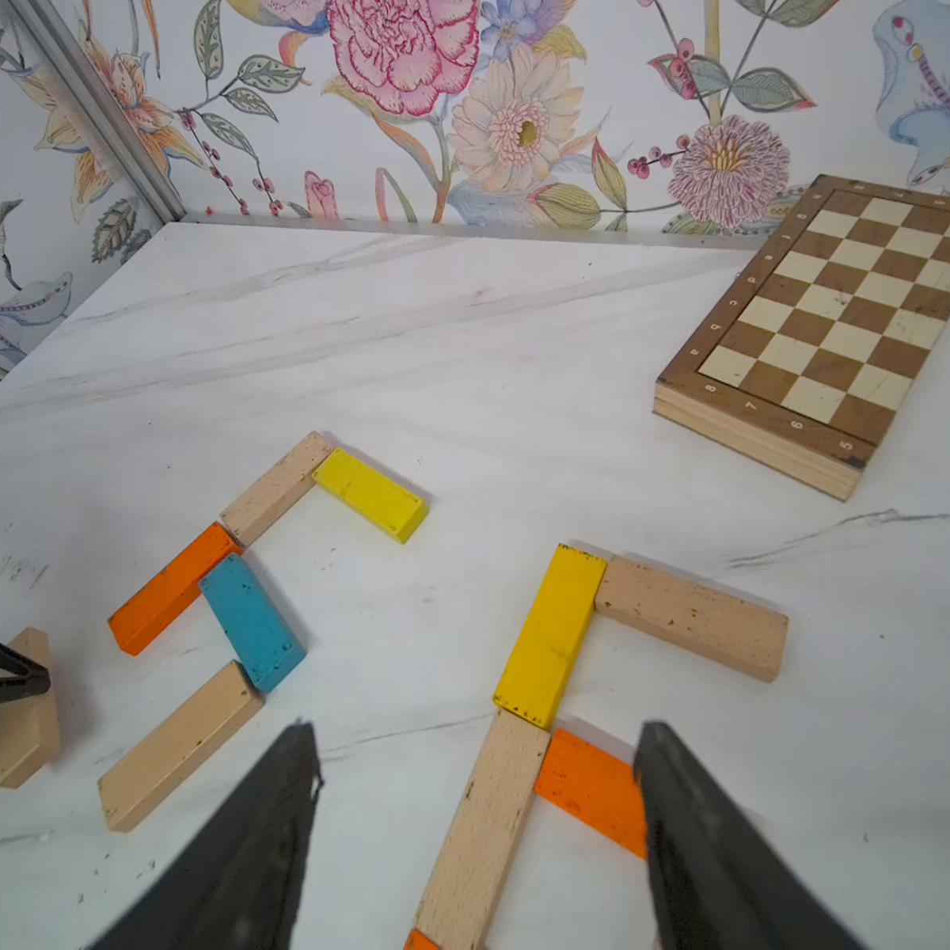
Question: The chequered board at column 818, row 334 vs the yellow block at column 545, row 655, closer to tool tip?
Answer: The yellow block is nearer.

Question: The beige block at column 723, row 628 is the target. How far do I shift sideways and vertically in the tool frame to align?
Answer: Aligning the claw with the beige block at column 723, row 628 in the gripper's frame takes 0.125 m to the right and 0.103 m down.

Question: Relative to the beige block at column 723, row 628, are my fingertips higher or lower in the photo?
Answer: In the photo, the fingertips appear lower than the beige block at column 723, row 628.

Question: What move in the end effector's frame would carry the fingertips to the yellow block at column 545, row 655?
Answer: In the gripper's frame, the offset from the fingertips to the yellow block at column 545, row 655 is 0.037 m to the right, 0.123 m down and 0.143 m forward.

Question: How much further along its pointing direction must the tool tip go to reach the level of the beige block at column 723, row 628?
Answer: I'd say 0.140 m.

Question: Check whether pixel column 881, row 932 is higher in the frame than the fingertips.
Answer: No.

